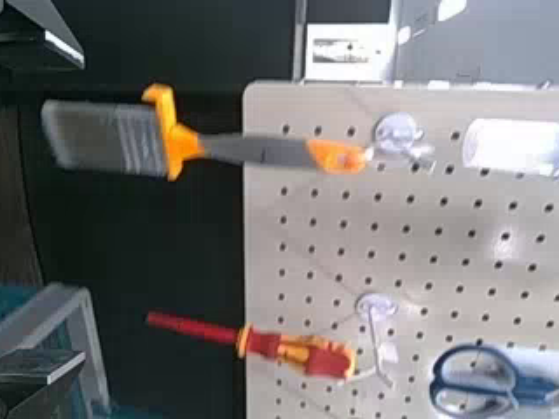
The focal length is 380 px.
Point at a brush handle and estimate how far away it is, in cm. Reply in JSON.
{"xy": [331, 156], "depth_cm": 25.9}
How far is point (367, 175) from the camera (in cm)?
34.4
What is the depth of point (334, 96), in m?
0.327
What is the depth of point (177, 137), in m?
0.270
